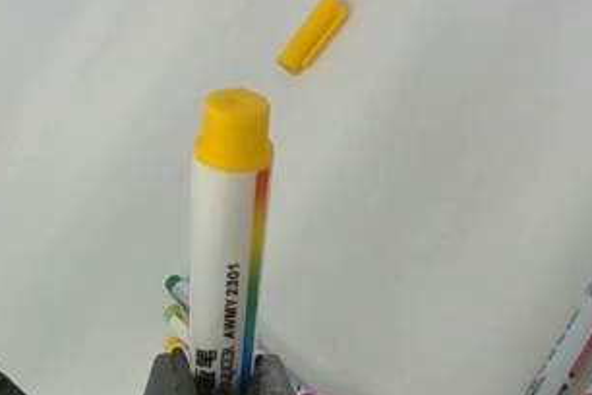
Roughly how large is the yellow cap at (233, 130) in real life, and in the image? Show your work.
Physical size: about 1.0 cm
Edge pixels: (233, 90), (233, 171)
Size in pixels = 171 - 90 = 81 px
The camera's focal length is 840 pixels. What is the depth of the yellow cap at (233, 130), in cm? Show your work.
Depth = focal length * physical size / size in pixels = 840 * 1.0 / 81 = 10.4 cm
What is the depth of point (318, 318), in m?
0.346
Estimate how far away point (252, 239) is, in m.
0.112
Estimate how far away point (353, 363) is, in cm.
32.8
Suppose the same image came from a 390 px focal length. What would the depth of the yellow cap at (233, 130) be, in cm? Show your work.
Depth = focal length * physical size / size in pixels = 390 * 1.0 / 81 = 4.8 cm
